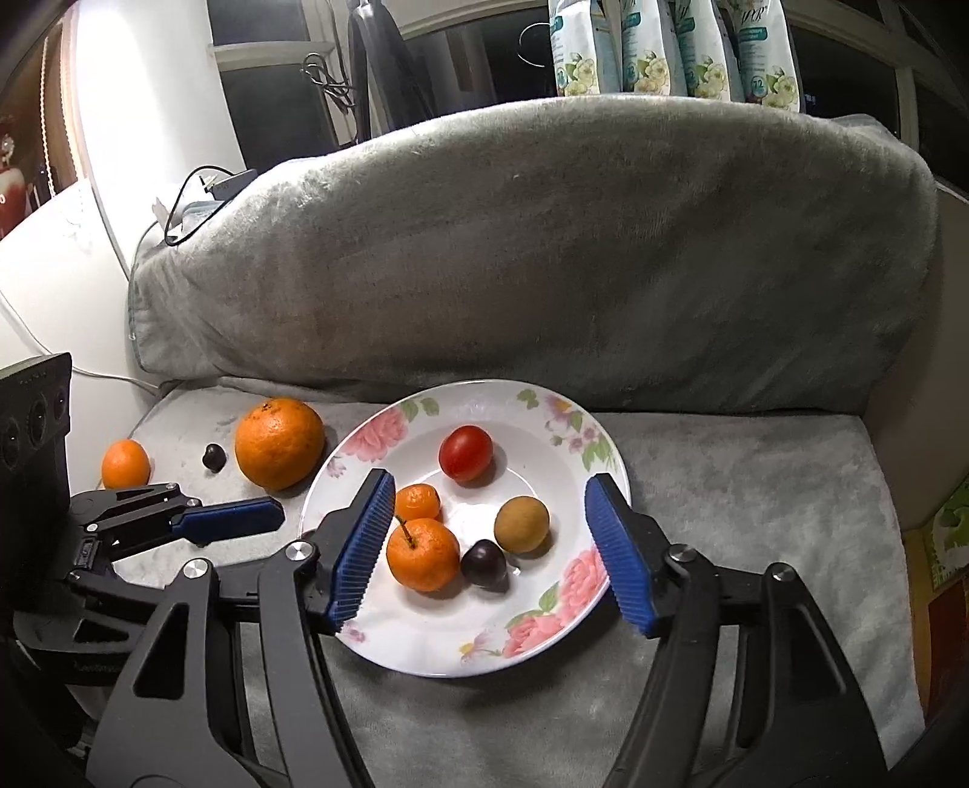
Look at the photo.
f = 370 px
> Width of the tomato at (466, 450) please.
Roughly 1.3 inches
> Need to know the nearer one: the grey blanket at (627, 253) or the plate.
The plate
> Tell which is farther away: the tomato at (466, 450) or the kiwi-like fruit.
The tomato
